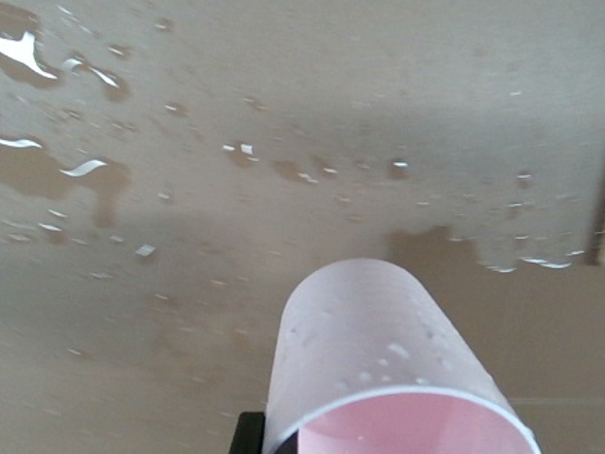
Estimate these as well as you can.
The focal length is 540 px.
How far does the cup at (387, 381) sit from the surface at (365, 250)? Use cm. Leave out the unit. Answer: 21.1
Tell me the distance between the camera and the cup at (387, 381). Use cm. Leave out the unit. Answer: 11.4
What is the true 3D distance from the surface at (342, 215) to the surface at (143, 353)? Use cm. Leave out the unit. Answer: 14.3
